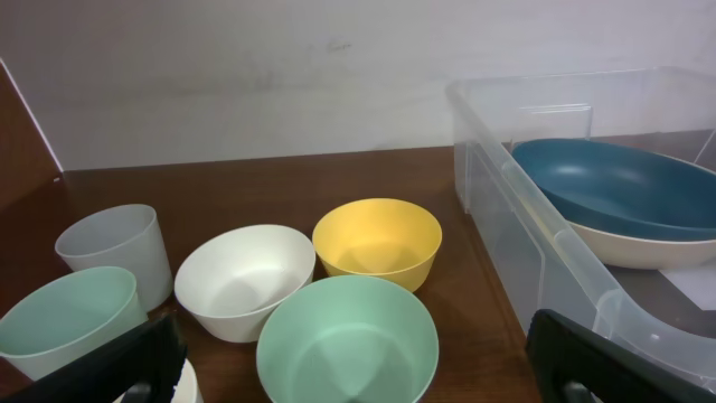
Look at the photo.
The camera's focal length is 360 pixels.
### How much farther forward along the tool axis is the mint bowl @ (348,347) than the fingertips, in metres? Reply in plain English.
The forward offset of the mint bowl @ (348,347) from the gripper's fingertips along the tool axis is 0.133 m.

